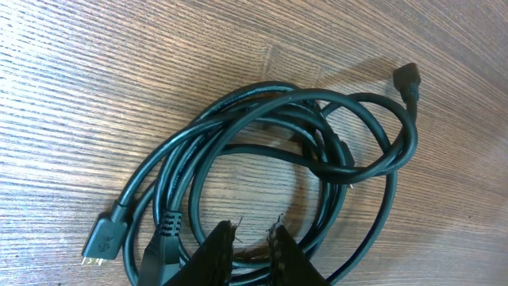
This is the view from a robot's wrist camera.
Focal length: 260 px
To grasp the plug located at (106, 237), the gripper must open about 0.6 in.
